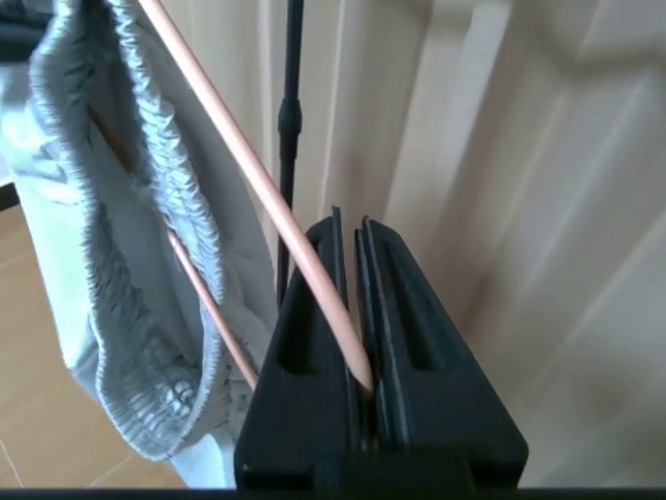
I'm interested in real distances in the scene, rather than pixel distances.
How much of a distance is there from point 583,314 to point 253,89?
0.699 m

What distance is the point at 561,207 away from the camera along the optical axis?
2.031 ft

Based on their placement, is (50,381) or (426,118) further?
(50,381)

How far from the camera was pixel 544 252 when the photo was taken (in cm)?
67.0

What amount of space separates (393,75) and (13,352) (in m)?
1.509

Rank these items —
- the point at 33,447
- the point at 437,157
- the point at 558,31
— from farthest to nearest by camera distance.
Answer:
the point at 33,447 > the point at 437,157 > the point at 558,31

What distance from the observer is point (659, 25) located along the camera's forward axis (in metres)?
0.455

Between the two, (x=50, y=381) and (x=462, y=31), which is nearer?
(x=462, y=31)

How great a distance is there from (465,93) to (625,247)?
0.939 ft

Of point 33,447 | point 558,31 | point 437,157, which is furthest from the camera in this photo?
point 33,447

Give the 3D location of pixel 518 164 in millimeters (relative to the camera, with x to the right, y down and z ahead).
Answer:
(250, -115, 623)

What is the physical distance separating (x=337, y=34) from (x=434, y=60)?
19.2 cm

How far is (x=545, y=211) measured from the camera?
636mm

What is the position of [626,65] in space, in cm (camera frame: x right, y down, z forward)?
(31.0, -19.4, 48.9)

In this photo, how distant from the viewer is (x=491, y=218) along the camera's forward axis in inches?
27.32

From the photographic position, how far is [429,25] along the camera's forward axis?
22.80 inches

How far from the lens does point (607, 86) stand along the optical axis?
1.675 ft

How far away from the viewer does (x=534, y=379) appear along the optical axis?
82.1 centimetres

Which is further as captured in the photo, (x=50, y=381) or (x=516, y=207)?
(x=50, y=381)

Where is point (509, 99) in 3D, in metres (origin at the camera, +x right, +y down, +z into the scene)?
(0.224, -0.191, 0.584)

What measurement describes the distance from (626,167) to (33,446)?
5.087ft

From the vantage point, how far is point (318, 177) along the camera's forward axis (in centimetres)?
93.6

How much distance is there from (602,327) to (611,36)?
0.401 metres
